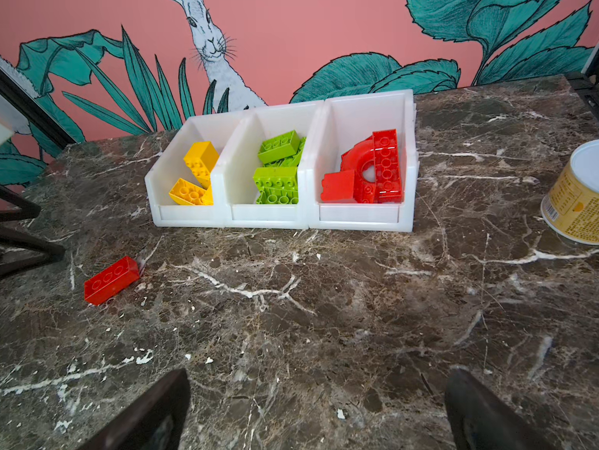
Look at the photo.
**Question:** Judging from the image, how far is the bin located at (x=360, y=217) from the spot at pixel (x=456, y=293), in mm?
**Answer:** 123 millimetres.

**Question:** Which has the lower depth value, the spot at pixel (x=272, y=101) or the bin located at (x=360, y=217)?
**Answer:** The bin located at (x=360, y=217).

**Question:** For the spot at pixel (x=456, y=293) and the spot at pixel (x=514, y=25), whose distance to the camera is larger?
**Answer:** The spot at pixel (x=514, y=25).

**Question:** Find the distance between the spot at pixel (x=230, y=176) and the camera. [mm]
**Answer:** 357 millimetres.

**Question:** Give the 3D distance separating the spot at pixel (x=272, y=101) and the spot at pixel (x=423, y=107). [mm]
**Answer:** 315 millimetres.

**Question:** Give me the range from the camera to the spot at pixel (x=73, y=345). [mm]
**Answer:** 347 millimetres.

